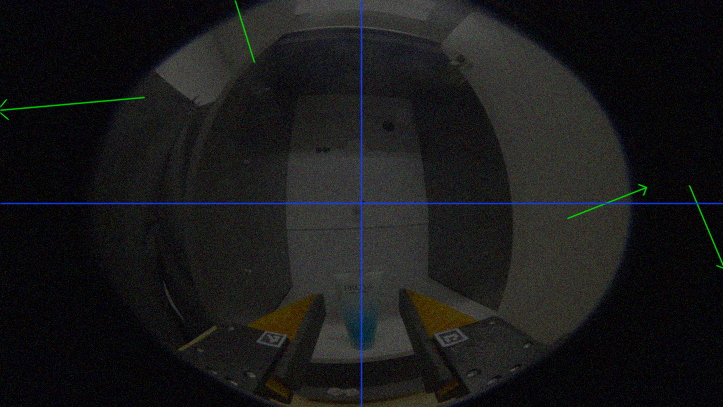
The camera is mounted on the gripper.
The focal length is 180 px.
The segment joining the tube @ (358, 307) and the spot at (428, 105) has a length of 527 mm.
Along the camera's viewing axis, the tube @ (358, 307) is 165 mm out.
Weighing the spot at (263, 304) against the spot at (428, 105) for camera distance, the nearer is the spot at (263, 304).
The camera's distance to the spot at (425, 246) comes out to 468 mm.
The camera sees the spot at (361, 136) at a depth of 477 mm.
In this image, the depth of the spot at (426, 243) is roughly 469 mm.
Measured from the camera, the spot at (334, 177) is 458 mm away.
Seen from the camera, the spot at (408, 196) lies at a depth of 476 mm.
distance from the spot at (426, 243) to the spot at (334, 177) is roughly 325 mm
